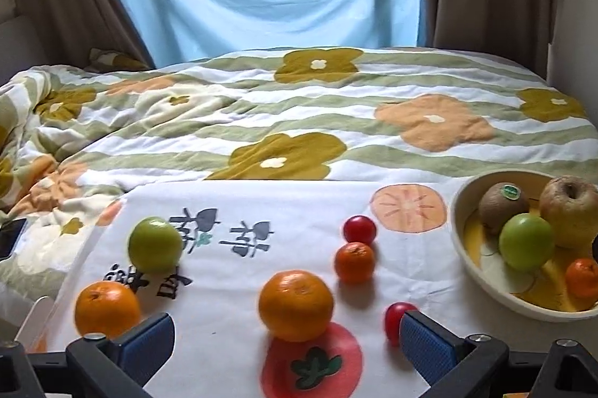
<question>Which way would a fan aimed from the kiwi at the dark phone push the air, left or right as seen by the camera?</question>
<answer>left</answer>
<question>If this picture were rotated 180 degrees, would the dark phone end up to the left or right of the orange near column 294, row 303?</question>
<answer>right</answer>
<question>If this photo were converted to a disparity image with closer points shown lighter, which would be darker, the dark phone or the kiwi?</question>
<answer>the dark phone</answer>
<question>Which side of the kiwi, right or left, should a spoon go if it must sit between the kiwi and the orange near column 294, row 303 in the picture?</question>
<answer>left</answer>
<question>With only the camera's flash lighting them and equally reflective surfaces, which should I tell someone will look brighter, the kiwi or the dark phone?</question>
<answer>the kiwi</answer>
